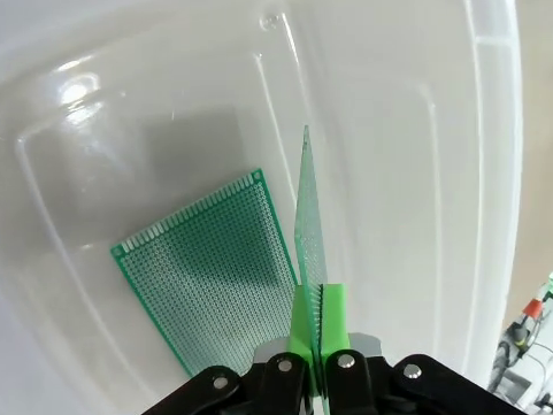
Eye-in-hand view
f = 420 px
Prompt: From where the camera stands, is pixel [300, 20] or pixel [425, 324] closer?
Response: Pixel [300, 20]

